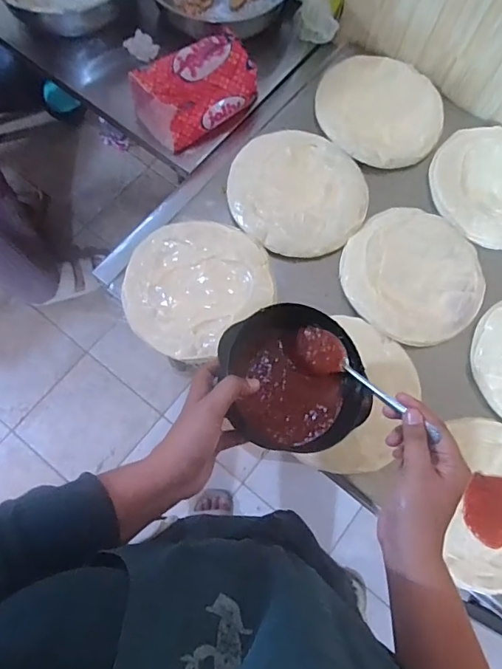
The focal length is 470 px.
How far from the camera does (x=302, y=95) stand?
0.788 meters

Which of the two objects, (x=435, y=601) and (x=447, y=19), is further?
(x=447, y=19)

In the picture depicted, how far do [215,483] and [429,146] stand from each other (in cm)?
100.0

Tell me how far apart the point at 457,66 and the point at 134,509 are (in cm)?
79.1

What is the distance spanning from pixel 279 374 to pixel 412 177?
1.469 feet

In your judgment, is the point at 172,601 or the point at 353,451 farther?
the point at 353,451

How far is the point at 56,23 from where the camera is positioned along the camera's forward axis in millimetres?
849

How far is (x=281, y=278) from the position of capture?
66.7cm

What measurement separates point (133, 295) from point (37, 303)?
37.45 inches

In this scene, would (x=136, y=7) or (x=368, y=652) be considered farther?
(x=136, y=7)

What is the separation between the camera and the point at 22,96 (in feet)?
5.835

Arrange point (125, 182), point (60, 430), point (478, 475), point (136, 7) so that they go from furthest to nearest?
point (125, 182)
point (60, 430)
point (136, 7)
point (478, 475)

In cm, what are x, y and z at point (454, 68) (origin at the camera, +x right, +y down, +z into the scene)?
(32.4, -42.4, 75.0)

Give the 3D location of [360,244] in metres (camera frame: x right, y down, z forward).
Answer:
(0.159, -0.131, 0.681)

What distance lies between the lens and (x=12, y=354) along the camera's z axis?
1441 mm

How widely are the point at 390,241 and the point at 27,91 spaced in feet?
5.591

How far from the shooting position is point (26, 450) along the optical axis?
135.2 centimetres

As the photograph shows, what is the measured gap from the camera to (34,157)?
66.56 inches

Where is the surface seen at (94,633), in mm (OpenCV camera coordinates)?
(-68, 129, 202)

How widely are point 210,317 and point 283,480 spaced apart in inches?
33.09

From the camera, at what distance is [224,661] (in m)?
0.224

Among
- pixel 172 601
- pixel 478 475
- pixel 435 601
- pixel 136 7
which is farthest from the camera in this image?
pixel 136 7

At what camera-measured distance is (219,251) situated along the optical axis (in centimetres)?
66.0
